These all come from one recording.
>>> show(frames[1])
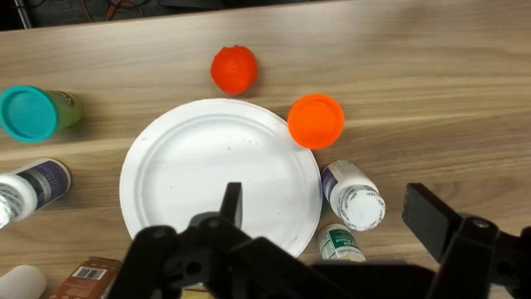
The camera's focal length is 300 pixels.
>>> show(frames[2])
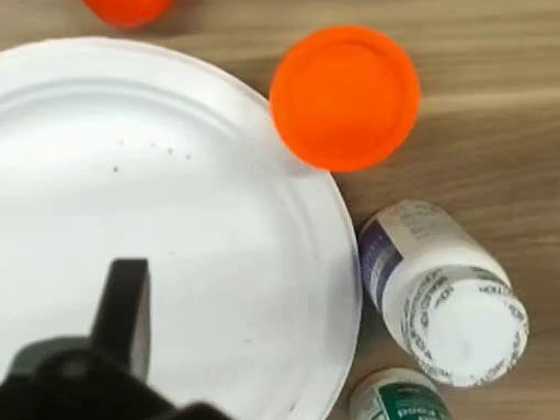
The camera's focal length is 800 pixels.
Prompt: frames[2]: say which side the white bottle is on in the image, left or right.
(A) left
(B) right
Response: B

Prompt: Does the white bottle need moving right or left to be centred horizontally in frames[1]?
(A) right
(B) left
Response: B

